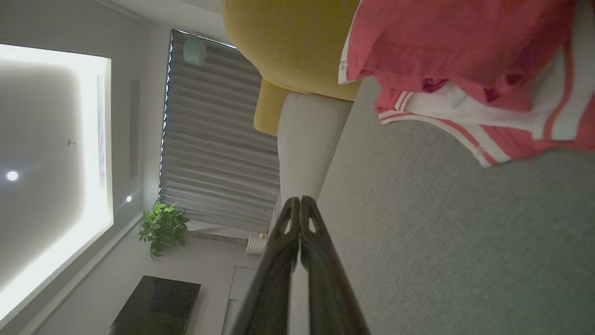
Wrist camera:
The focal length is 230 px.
> At what distance from the camera does the spot at pixel <255, 247> appear in feet? Roughly is fine. Tell me briefly.
It's roughly 12 ft from the lens.
> Work out how far the spot at pixel <179, 255> is from the camera's viewpoint. In feet, please. Roughly is fine. Tell me briefly.
Its depth is about 11 ft.
> The garment at <464, 70> closer than 0.2 ft to the lens? Reply YES or NO.
NO
> The spot at pixel <156, 136> or the spot at pixel <375, 317>, which one's closer? Tell me briefly.
The spot at pixel <375, 317> is nearer.
> Which is farther away in this picture, the spot at pixel <542, 56> or the spot at pixel <165, 95>? Tell me briefly.
That's the spot at pixel <165, 95>.
> How far does the camera sit from the spot at pixel <169, 268> in feet? Roughly is fine. Tell me briefly.
10 ft or so.
